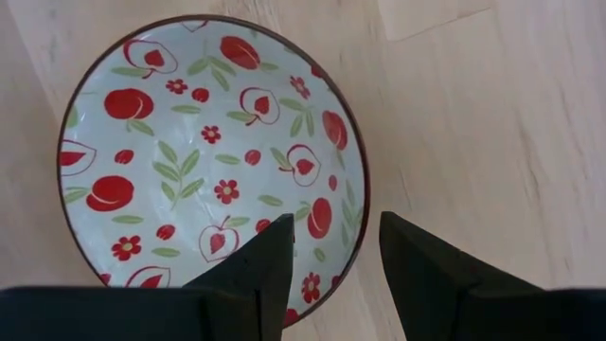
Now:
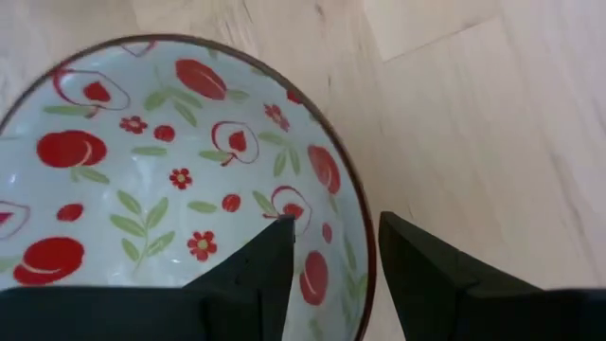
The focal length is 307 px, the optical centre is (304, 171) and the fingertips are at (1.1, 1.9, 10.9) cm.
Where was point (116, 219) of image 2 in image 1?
[157, 165]
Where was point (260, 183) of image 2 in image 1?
[278, 141]
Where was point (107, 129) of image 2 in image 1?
[156, 89]
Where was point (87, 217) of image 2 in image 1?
[136, 161]
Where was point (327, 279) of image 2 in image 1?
[330, 218]
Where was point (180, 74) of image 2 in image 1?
[223, 47]
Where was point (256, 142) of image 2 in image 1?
[277, 106]
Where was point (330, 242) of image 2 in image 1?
[335, 190]
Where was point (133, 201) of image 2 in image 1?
[171, 151]
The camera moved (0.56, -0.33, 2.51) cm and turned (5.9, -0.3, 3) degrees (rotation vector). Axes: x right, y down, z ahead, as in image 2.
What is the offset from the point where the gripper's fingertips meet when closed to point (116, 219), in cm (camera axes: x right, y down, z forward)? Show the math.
Same point in image 1: (157, 165)
Lens distortion: small
With the camera's turn undone = (157, 165) rotated by (-5.9, 0.3, -3) degrees = (159, 204)
Shift in x = 159 − 116 = 43 px
Pixels from centre = 159 − 304 = -145 px
Depth = (focal length × move right − pixels from centre × move ahead) ÷ shift = (307 × 0.56 − (-145) × 2.51) ÷ 43 = (171.92 − (-363.95)) ÷ 43 = 535.87 ÷ 43 = 12.5 cm
Right of the camera = (x − centre x) × depth ÷ focal length = (116 − 304) × 12.5 ÷ 307 = -7.7 cm
Down from the camera = (y − centre y) × depth ÷ focal length = (219 − 171) × 12.5 ÷ 307 = 2.0 cm
Offset = (right, down, depth) − fingertips = (-7.7, 2.0, 12.5) − (1.1, 1.9, 10.9) = (-8.8, 0.1, 1.6) cm
Would closing now pinch that exact spot? no
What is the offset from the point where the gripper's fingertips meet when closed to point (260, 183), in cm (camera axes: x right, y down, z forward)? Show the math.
Same point in image 1: (278, 141)
Lens distortion: small
With the camera's turn undone = (278, 141) rotated by (-5.9, 0.3, -3) degrees = (279, 174)
Shift in x = 279 − 260 = 19 px
Pixels from centre = 279 − 304 = -25 px
Depth = (focal length × move right − pixels from centre × move ahead) ÷ shift = (307 × 0.56 − (-25) × 2.51) ÷ 19 = (171.92 − (-62.75)) ÷ 19 = 234.67 ÷ 19 = 12.4 cm
Right of the camera = (x − centre x) × depth ÷ focal length = (260 − 304) × 12.4 ÷ 307 = -1.8 cm
Down from the camera = (y − centre y) × depth ÷ focal length = (183 − 171) × 12.4 ÷ 307 = 0.5 cm
Offset = (right, down, depth) − fingertips = (-1.8, 0.5, 12.4) − (1.1, 1.9, 10.9) = (-2.9, -1.4, 1.5) cm
Would closing now pinch that exact spot? no
